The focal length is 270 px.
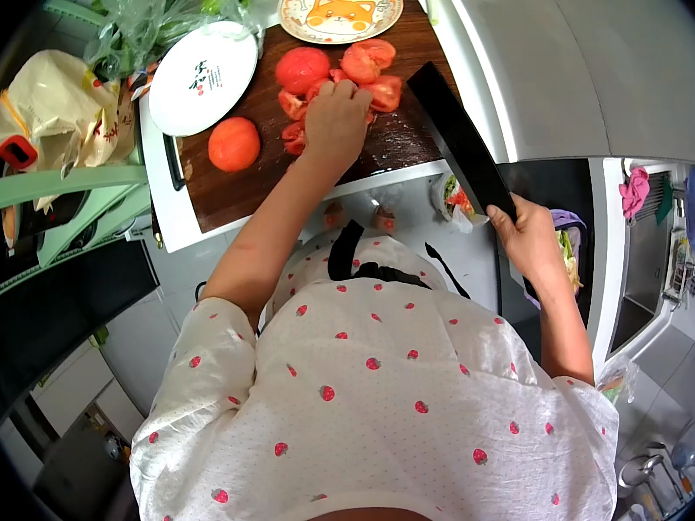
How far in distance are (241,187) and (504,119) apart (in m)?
0.405

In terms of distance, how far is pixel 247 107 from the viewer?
1.058ft

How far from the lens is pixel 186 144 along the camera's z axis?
335 mm

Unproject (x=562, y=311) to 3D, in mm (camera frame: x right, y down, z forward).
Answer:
(217, 53, 203)

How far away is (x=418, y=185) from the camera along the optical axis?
1.126 meters

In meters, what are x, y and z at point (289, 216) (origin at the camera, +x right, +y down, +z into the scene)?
(-0.060, -0.045, 0.267)

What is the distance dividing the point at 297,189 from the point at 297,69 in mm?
167

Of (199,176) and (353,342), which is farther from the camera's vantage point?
(199,176)

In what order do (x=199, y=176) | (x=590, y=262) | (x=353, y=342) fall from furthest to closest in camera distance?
(x=590, y=262) → (x=199, y=176) → (x=353, y=342)

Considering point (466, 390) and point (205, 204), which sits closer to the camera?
point (466, 390)

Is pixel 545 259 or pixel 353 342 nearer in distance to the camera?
pixel 353 342

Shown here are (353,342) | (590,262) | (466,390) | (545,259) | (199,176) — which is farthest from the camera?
(590,262)

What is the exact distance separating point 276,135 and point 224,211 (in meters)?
0.136

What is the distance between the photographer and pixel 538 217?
0.208 meters

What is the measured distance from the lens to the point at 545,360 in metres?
0.238

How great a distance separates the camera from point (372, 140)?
343mm

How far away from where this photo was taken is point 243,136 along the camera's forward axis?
0.982 ft

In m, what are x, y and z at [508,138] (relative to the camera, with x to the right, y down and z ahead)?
(0.237, -0.182, 0.314)

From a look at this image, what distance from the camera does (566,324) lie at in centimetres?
20.4

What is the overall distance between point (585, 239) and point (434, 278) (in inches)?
20.82

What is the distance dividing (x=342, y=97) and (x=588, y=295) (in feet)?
2.492

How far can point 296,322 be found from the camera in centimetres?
19.6

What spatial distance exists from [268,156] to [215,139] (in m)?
0.084
